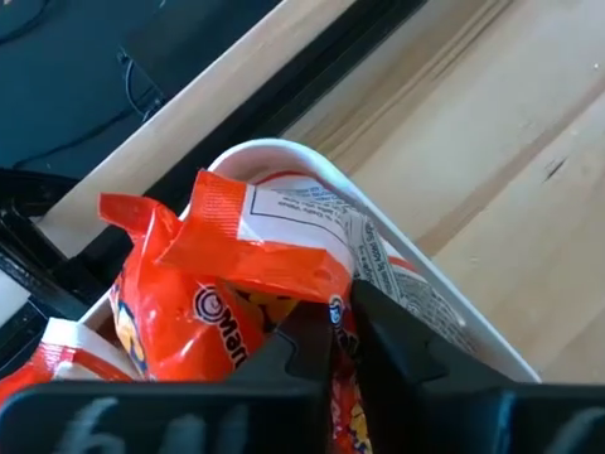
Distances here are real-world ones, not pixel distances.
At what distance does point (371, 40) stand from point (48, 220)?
14.6 cm

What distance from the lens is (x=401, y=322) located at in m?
0.079

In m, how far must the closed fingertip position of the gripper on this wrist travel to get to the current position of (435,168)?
0.104

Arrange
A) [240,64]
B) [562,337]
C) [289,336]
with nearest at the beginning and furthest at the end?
[289,336] < [240,64] < [562,337]

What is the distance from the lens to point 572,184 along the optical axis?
0.642ft

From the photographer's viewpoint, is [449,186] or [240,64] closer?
[240,64]

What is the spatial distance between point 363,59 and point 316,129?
0.036 meters

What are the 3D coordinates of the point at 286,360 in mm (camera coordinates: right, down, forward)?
(-2, 21, 64)

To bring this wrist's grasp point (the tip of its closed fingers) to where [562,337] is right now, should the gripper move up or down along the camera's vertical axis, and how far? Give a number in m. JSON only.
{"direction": "down", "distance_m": 0.036}

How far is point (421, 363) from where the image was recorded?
63mm

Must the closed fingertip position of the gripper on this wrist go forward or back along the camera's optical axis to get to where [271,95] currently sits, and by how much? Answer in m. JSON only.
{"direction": "forward", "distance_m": 0.059}

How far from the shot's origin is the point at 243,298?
0.091m

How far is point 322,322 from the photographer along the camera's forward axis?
0.079 m

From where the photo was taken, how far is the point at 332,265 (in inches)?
3.57

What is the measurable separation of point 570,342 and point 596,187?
79mm

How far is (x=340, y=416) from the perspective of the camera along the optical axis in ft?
0.280

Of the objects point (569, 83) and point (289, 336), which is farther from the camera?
point (569, 83)

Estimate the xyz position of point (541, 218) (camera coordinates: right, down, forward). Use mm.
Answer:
(116, -4, 196)

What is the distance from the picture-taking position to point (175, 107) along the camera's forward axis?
157mm

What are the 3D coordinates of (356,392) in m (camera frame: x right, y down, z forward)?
(0.012, 0.036, 0.089)

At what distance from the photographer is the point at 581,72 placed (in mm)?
190

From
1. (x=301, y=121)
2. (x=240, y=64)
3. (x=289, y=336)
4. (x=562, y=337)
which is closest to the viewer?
(x=289, y=336)

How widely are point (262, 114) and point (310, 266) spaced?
0.100 meters

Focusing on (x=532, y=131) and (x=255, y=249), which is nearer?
(x=255, y=249)

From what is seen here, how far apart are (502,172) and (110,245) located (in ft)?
0.572

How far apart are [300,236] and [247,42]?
0.326 feet

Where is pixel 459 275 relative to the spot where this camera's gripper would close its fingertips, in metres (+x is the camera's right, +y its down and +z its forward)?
(0.063, 0.003, 0.085)
